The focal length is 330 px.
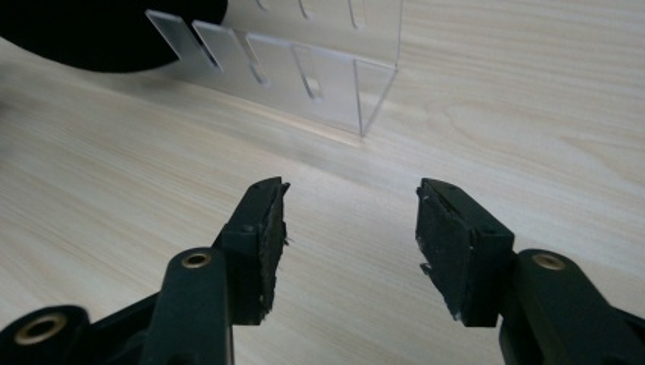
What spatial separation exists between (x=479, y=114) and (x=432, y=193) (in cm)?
14.9

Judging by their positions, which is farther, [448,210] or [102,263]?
[102,263]

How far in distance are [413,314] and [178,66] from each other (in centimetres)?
25.8

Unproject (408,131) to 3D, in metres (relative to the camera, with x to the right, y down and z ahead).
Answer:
(0.057, -0.033, 0.216)

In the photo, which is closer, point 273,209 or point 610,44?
point 273,209

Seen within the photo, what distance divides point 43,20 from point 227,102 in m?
0.113

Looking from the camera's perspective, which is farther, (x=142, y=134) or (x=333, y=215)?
(x=142, y=134)

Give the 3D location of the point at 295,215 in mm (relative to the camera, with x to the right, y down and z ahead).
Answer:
(-16, 20, 203)

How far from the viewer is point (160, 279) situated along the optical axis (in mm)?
199

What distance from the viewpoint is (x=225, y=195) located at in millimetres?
217

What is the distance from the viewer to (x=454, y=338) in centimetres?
16.2

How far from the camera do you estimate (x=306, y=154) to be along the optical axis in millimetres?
221

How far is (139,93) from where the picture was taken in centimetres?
27.2

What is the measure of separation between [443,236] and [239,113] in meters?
0.197

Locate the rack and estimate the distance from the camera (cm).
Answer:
(305, 61), 17.9 cm

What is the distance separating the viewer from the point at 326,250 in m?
0.191

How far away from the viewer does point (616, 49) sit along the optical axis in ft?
0.718

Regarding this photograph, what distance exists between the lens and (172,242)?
20.8cm
